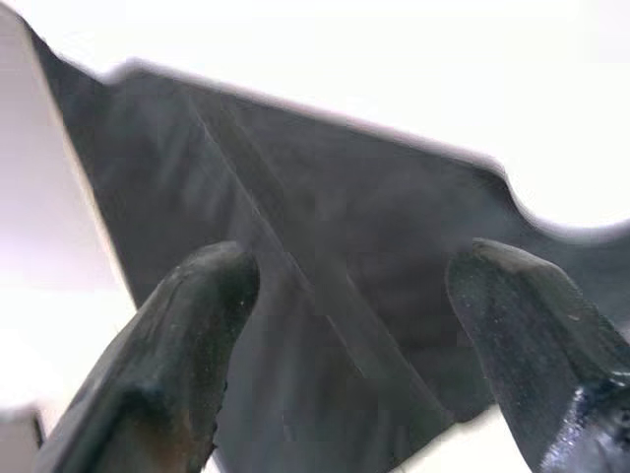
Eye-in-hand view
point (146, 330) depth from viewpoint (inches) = 2.5
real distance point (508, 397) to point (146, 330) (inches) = 2.6
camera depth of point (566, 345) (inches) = 2.4
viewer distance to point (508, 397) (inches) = 2.9
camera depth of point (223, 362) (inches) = 3.2
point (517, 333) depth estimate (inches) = 2.8
